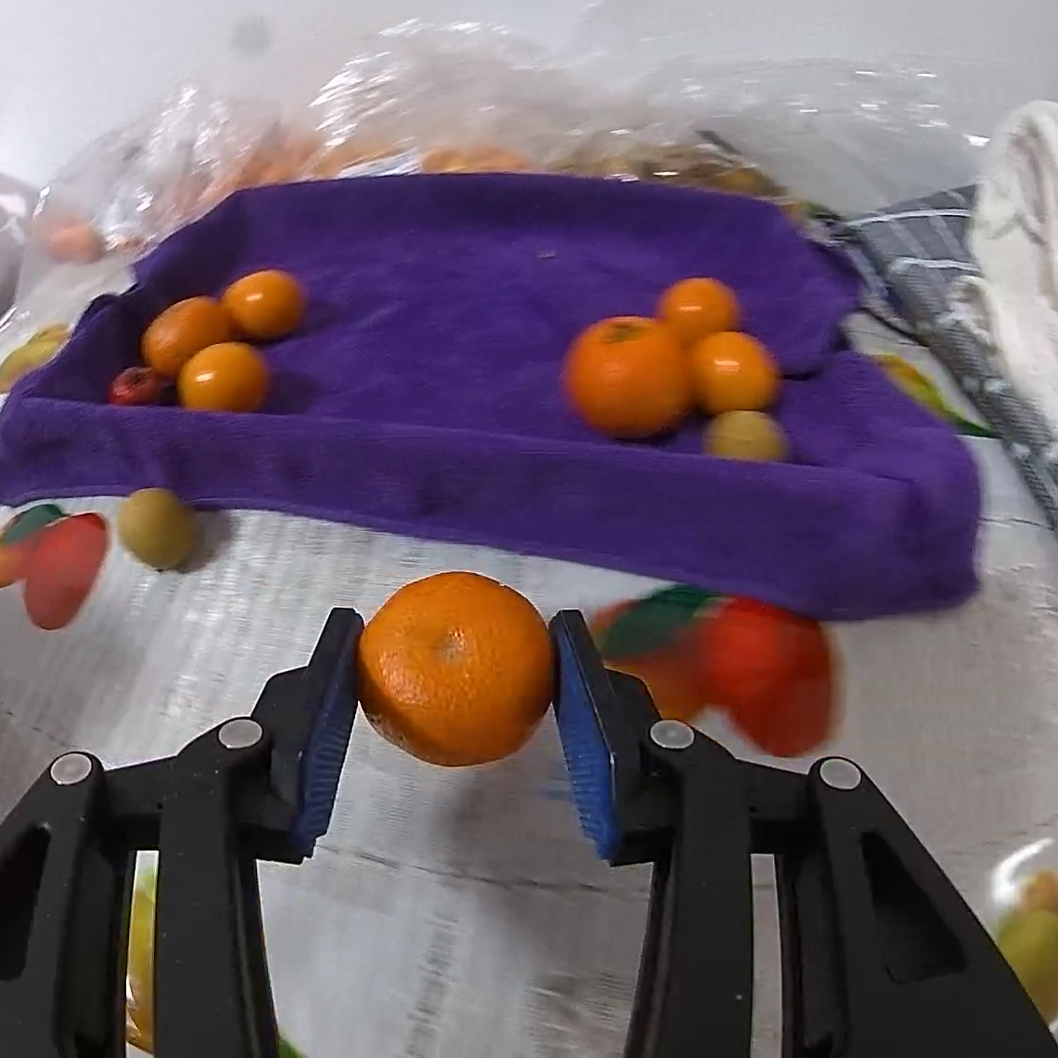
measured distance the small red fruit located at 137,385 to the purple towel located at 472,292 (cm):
16
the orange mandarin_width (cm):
4
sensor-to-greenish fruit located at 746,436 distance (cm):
16
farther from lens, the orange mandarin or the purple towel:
purple towel
